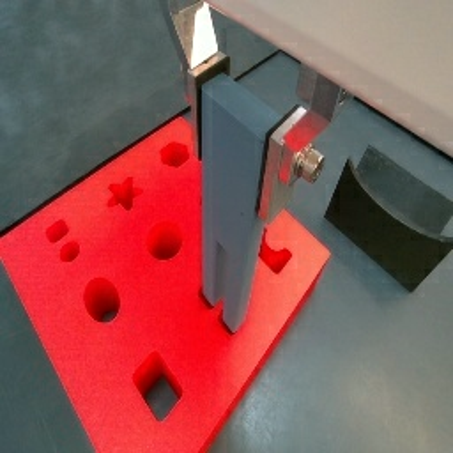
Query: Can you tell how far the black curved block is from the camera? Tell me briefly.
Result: Around 29.4 centimeters.
